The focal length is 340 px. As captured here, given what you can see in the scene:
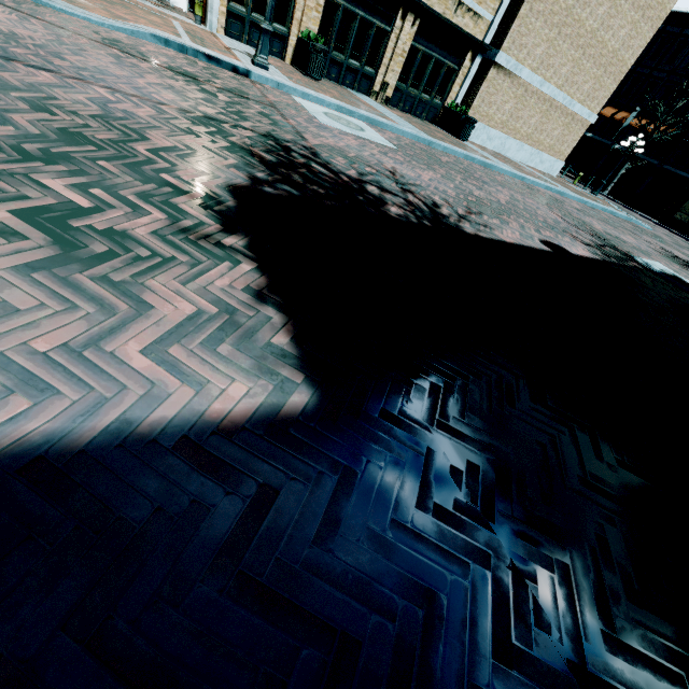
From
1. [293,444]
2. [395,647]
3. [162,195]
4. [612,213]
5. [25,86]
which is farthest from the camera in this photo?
[612,213]

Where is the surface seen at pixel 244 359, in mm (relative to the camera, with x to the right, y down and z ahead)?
(-491, 72, 1698)

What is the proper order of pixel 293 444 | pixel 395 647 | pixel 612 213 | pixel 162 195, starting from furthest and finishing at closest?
pixel 612 213 > pixel 162 195 > pixel 293 444 > pixel 395 647

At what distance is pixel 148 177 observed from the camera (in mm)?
2717

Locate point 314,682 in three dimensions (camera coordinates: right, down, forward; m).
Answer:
(-0.08, 0.92, 0.94)

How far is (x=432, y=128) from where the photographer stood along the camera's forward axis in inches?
585

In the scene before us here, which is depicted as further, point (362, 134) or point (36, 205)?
point (362, 134)

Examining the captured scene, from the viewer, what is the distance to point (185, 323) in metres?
1.73

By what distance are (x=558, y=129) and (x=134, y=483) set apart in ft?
86.4

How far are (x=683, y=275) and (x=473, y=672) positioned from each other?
13487 millimetres

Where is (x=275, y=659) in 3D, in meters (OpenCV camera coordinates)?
(-0.19, 0.87, 0.95)

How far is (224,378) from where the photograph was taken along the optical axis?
5.15 feet

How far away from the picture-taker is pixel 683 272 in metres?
10.5

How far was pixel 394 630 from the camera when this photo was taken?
1.10 m

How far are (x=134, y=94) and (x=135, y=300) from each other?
392 centimetres

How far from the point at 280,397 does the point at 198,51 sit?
9.07m

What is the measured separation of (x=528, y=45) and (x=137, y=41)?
17540mm

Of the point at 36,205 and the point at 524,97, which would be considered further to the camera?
the point at 524,97

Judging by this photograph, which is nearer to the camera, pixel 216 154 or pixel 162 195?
pixel 162 195

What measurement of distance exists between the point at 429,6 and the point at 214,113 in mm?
13806

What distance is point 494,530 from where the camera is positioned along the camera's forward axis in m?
1.50

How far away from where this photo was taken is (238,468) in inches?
50.9

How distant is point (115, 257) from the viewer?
6.24ft
